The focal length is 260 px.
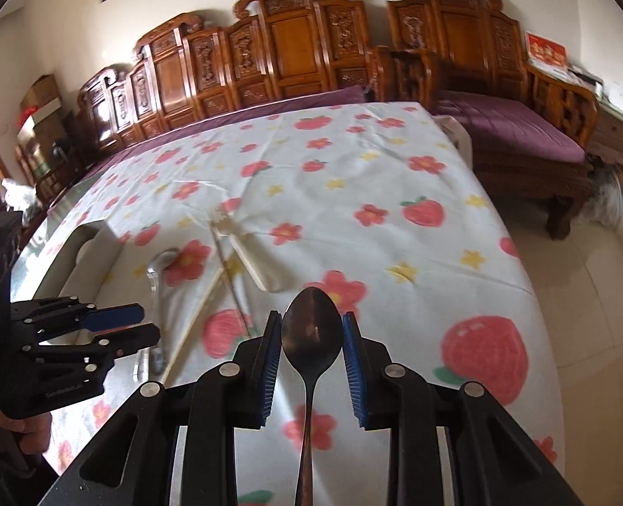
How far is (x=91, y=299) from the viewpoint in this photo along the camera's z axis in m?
0.268

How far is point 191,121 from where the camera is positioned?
1211 mm

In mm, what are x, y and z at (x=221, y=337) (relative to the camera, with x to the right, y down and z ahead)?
(-77, 73, 211)

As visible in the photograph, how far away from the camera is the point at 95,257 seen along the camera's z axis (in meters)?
0.279

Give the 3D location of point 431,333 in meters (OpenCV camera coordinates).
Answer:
(0.092, 0.061, 0.181)

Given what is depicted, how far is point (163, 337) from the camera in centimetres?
22.0

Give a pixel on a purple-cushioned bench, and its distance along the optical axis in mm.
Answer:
(506, 128), 560 mm

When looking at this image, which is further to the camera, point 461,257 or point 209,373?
point 461,257

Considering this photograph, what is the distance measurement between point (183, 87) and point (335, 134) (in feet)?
3.931

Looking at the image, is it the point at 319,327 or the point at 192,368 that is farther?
the point at 192,368

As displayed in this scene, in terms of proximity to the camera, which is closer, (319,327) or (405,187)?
(319,327)

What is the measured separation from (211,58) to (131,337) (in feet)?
4.601

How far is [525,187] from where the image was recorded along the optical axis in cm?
62.4

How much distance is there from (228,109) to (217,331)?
1.288 meters

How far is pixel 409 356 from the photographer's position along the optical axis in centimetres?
17.2

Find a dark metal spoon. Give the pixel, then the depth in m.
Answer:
(312, 330), 0.111 m

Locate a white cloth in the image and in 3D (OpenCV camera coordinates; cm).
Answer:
(355, 172), at (5.9, -10.9, 34.3)

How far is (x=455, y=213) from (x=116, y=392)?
404 millimetres

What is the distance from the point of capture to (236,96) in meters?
1.116

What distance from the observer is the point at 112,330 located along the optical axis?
0.169 meters
